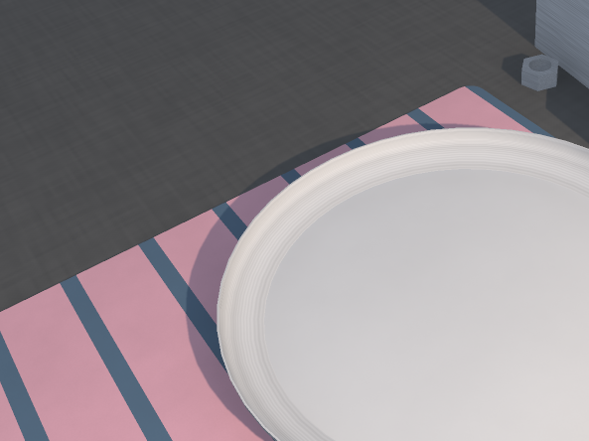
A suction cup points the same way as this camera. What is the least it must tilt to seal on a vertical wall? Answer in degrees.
Roughly 42 degrees.
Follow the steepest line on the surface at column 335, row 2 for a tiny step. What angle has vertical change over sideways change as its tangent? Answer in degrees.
Roughly 0 degrees.
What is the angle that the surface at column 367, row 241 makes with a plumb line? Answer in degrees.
Roughly 90 degrees.
